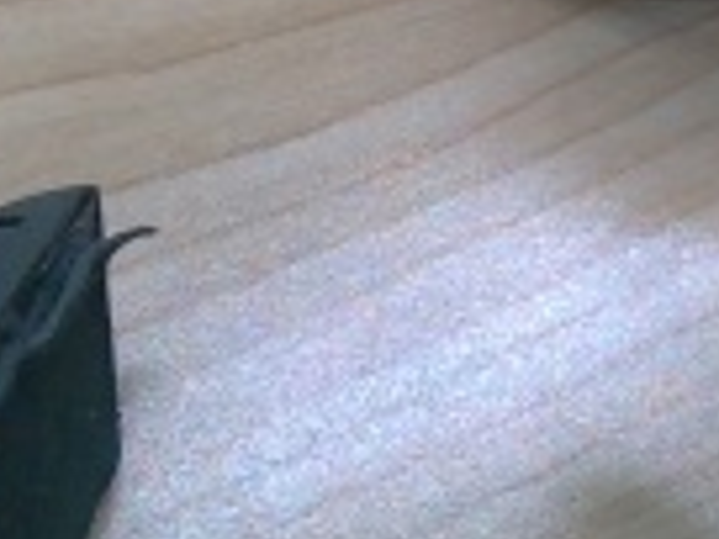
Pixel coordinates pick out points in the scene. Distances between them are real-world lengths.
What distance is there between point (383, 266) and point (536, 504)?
2.9 centimetres

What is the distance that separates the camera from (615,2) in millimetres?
146

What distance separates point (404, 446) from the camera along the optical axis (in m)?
0.110

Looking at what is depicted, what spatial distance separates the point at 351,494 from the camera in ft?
0.352

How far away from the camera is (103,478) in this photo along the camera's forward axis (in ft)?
0.329

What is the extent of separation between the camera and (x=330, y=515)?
106mm

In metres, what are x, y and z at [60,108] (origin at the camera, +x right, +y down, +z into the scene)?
(-0.032, -0.017, 0.123)

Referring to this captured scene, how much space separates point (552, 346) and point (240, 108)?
0.043 m

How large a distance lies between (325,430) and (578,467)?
2.5 centimetres

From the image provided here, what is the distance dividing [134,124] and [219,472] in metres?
0.040

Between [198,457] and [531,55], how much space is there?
0.213 ft

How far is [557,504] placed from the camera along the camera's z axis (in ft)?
0.362

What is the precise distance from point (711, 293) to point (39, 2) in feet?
0.267

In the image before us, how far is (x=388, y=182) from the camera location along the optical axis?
12.6 cm

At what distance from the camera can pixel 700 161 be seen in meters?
0.135

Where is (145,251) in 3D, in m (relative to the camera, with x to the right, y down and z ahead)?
(-0.022, -0.002, 0.116)

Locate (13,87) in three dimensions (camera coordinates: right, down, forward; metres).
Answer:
(-0.037, -0.019, 0.123)

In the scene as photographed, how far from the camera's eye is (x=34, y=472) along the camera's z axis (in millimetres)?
77
